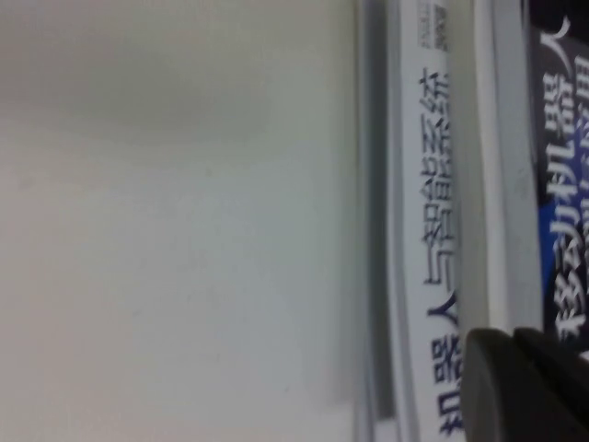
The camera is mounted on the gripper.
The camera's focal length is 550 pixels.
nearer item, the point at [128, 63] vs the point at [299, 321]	The point at [128, 63]
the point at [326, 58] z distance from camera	25.2 cm
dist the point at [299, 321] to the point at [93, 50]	12.5 cm
